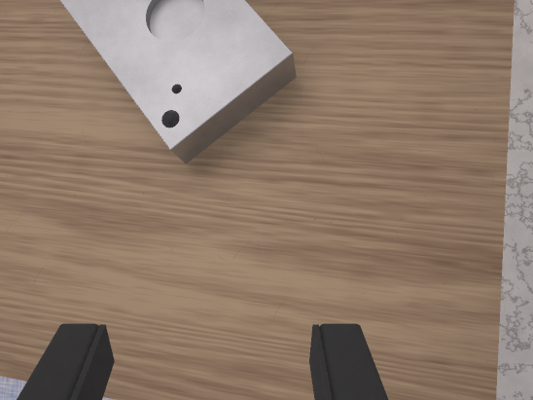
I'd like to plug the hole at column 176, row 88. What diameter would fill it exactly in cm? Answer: Approximately 0.8 centimeters.
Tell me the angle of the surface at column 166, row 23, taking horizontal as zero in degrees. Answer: Approximately 0 degrees.
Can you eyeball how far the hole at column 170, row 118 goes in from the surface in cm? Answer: Approximately 2.0 centimeters.
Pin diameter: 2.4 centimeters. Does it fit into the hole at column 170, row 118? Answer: Nope.
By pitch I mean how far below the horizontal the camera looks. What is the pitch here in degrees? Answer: Approximately 76 degrees.
